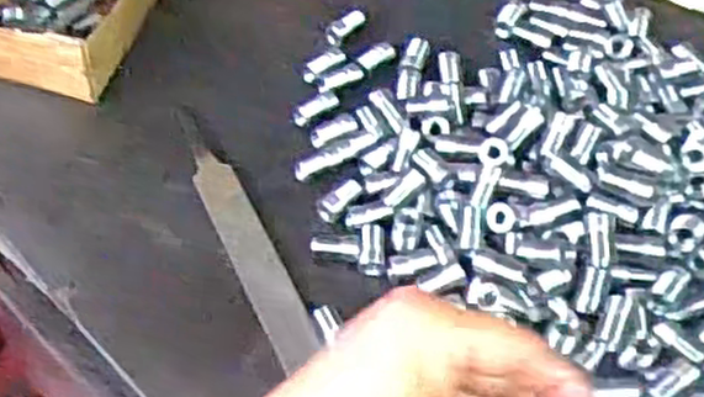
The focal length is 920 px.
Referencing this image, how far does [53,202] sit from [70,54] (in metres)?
0.091

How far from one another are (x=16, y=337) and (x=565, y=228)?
38.9cm

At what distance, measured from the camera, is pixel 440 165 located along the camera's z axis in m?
0.529

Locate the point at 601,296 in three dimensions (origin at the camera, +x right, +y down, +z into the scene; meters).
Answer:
(0.126, 0.050, 0.487)

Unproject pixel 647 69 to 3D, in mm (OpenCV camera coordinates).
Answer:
(187, -82, 612)

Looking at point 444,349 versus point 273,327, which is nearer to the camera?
point 444,349

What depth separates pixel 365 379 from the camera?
0.957 feet

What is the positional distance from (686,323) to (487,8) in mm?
263

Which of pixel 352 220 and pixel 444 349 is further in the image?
pixel 352 220

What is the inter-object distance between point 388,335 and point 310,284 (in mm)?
208

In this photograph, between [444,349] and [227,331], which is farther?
[227,331]

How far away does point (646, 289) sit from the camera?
490 mm

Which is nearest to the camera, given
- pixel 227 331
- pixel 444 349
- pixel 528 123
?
pixel 444 349

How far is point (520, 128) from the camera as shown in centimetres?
52.7

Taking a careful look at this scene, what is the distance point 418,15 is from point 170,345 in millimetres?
296

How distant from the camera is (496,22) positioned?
637mm

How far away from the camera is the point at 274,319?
48.3 centimetres

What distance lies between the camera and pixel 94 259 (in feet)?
1.641

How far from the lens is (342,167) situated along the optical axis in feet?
1.793

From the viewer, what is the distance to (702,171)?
0.514m

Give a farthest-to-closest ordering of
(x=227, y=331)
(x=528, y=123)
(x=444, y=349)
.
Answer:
(x=528, y=123) → (x=227, y=331) → (x=444, y=349)

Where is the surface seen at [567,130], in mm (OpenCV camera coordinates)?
(117, -37, 518)

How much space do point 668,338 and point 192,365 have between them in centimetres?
24.0
